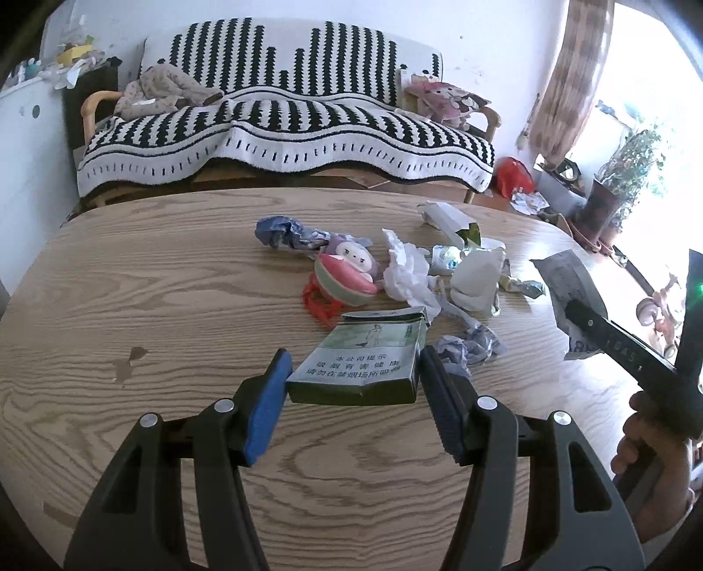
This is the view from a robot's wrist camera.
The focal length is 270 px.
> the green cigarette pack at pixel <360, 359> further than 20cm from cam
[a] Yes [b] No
b
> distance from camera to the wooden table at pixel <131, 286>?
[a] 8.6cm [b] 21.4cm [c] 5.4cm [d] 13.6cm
b
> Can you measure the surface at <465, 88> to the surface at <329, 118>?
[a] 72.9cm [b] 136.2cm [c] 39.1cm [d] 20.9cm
b
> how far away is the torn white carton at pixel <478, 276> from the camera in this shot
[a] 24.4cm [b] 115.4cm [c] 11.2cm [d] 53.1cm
a
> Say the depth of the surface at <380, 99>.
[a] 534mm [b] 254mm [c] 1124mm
c
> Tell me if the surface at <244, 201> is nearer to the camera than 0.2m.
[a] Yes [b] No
b
